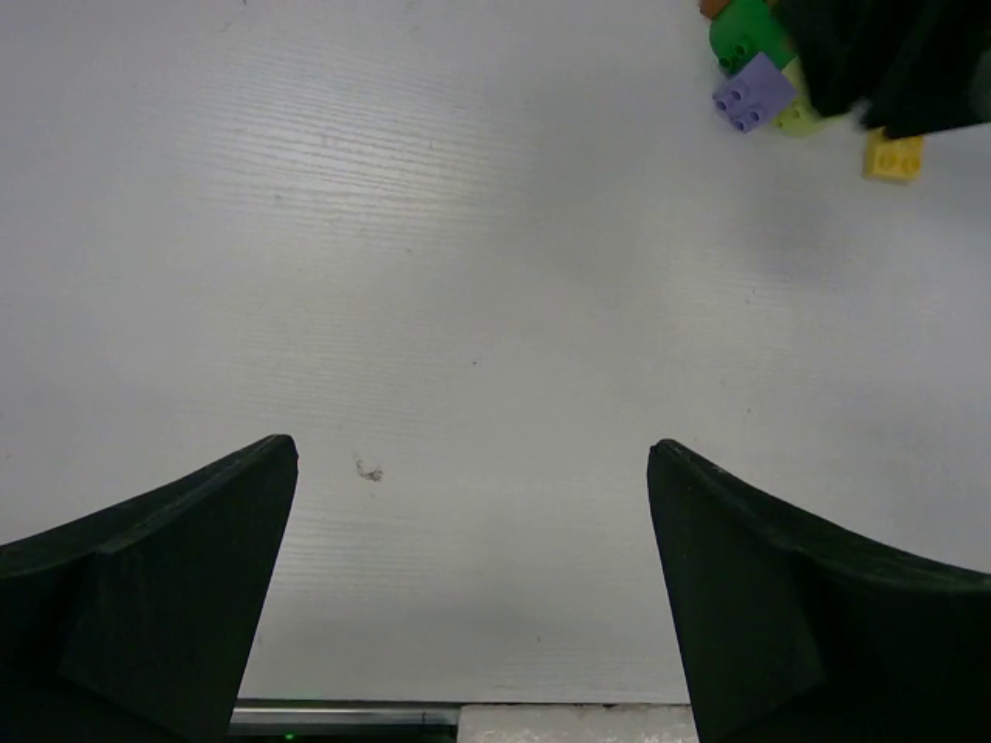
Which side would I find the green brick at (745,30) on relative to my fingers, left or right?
right

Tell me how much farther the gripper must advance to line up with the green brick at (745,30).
about 27.5 centimetres

